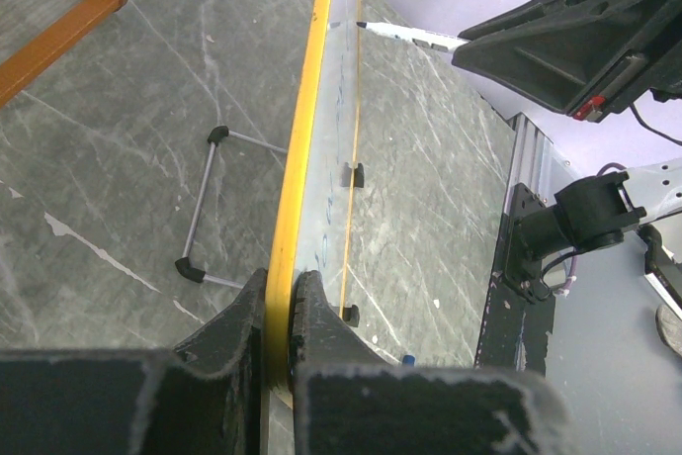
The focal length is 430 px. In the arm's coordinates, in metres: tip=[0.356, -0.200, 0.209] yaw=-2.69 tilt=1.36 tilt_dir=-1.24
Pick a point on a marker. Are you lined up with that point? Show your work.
Marker: pixel (435, 42)
Going straight down, the gripper lands at: (286, 278)
Gap right in the image ≈ 0.101 m
Gap up in the image ≈ 0.176 m
Image right, in the arm's axes = (cos(yaw), sin(yaw)) = (cos(-2.69), sin(-2.69)) = (-0.900, -0.436)
Image up, in the arm's axes = (-sin(yaw), cos(yaw)) = (0.436, -0.900)
Move = gap right × image right + gap up × image up = 0.101 × (-0.900, -0.436) + 0.176 × (0.436, -0.900) = (-0.014, -0.202) m
Target = tip + move = (0.356, -0.200) + (-0.014, -0.202) = (0.342, -0.402) m
Distance to move = √((-0.014)² + (-0.202)²) = 0.202 m
Lined up (within 0.02 m)? 0.202 ≥ 0.02, so no
